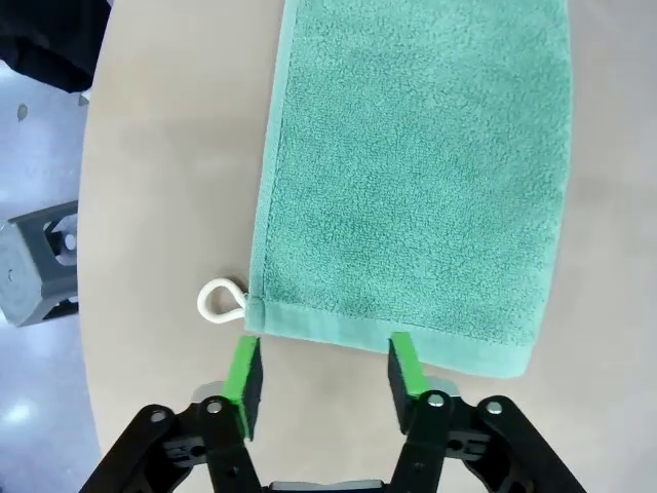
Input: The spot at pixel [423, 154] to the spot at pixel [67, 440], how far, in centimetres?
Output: 194.1
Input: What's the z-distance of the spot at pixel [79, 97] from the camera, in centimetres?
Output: 104.5
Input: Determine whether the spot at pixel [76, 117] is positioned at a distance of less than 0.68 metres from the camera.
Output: No.
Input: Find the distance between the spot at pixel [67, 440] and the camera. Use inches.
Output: 51.3
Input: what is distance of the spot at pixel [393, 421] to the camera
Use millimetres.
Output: 216
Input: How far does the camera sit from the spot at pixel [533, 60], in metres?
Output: 0.175
